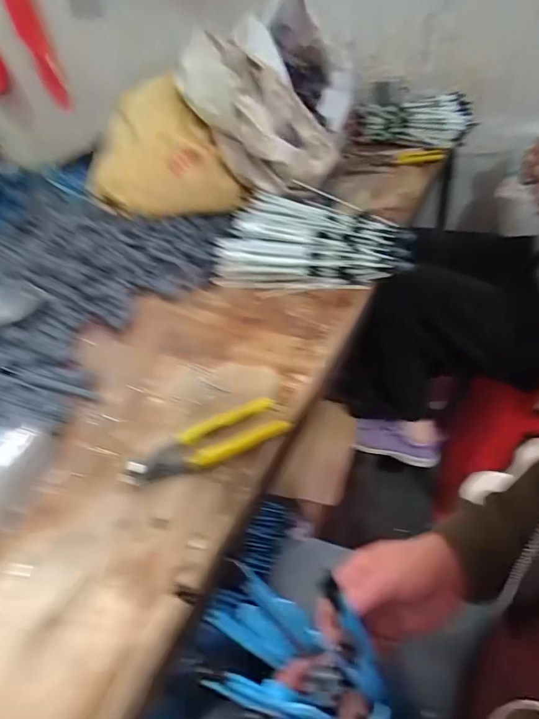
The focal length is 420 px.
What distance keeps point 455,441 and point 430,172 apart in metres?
0.730

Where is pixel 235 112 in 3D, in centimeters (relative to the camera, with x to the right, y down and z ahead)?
(-6.5, -46.4, 79.0)

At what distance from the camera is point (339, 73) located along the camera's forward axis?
3.924 feet

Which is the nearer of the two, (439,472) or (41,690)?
(41,690)

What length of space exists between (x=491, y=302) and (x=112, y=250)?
0.787 m

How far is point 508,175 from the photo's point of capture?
116.4 cm

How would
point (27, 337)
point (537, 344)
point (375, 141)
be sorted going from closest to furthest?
point (27, 337) < point (537, 344) < point (375, 141)

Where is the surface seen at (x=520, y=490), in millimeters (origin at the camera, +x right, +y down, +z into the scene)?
(214, 112, 359)

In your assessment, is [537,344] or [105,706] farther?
[537,344]

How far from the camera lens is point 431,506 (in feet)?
3.911

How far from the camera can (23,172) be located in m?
1.136

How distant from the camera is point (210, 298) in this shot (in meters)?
0.689

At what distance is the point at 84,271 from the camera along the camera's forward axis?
28.91 inches

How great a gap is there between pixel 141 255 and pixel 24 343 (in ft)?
0.878

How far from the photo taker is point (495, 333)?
0.969 meters

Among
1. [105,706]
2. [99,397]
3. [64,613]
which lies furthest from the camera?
[99,397]

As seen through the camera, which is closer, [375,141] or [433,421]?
[433,421]

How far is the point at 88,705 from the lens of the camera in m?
0.288

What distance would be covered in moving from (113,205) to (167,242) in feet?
0.502

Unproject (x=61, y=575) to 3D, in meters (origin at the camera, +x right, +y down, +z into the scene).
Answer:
(-0.177, 0.184, 0.358)

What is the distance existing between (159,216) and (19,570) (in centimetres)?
71.2

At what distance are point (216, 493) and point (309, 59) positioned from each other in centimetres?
127.9

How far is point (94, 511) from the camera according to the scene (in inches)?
15.98
